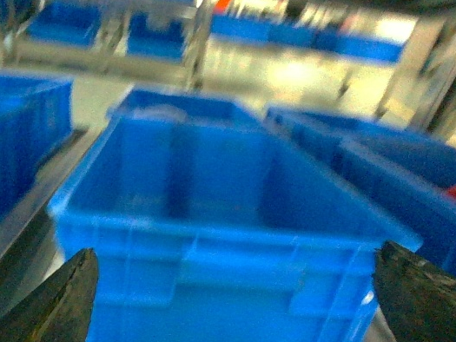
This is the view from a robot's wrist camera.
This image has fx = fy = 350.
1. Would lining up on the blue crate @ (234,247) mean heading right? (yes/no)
Yes.
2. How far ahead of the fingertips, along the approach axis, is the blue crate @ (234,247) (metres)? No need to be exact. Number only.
0.15
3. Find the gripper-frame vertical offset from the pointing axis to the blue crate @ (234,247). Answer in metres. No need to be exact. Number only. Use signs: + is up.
-0.10
